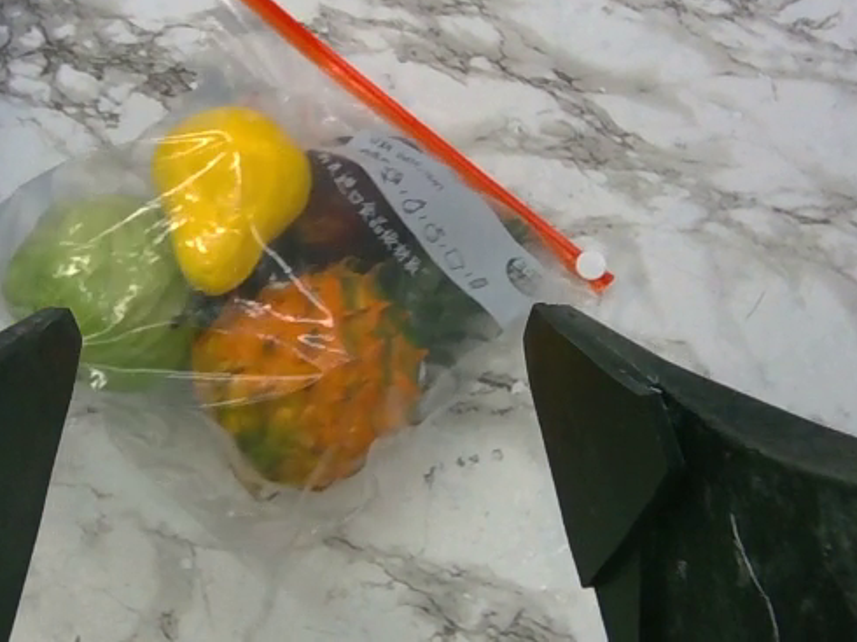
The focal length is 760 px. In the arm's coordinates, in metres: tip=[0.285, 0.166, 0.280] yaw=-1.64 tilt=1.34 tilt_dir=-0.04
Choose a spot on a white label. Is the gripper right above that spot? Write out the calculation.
White label: at (448, 217)
Going straight down, the gripper lands at: (379, 493)
Gap right in the image: about 0.040 m
Gap up in the image: about 0.111 m
Image right, in the arm's axes = (cos(yaw), sin(yaw)) = (cos(-1.64), sin(-1.64)) = (-0.069, -0.998)
Image up, in the arm's axes = (-sin(yaw), cos(yaw)) = (0.998, -0.069)
Move = gap right * image right + gap up * image up = 0.040 * (-0.069, -0.998) + 0.111 * (0.998, -0.069) = (0.108, -0.048) m
Target = tip + move = (0.285, 0.166) + (0.108, -0.048) = (0.393, 0.118) m
Distance to move = sqrt(0.108^2 + (-0.048)^2) = 0.118 m
Lined up (within 0.02 m)? 0.118 >= 0.02, so no
